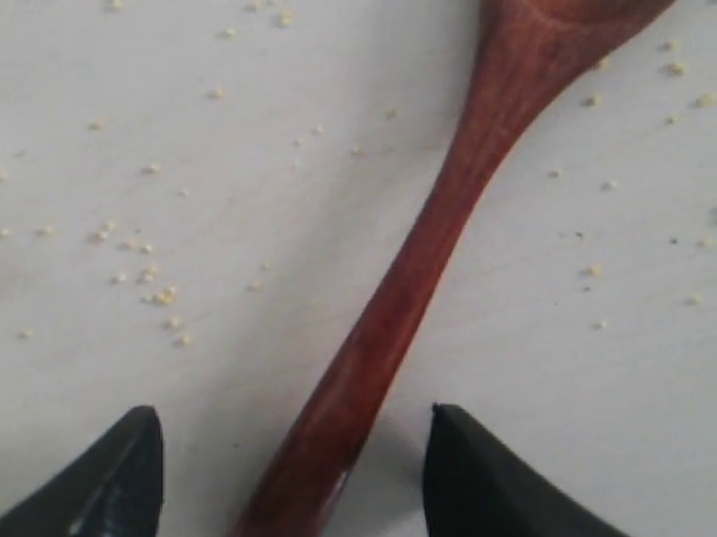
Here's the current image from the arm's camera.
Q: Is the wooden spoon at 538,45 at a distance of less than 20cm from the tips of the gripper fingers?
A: Yep.
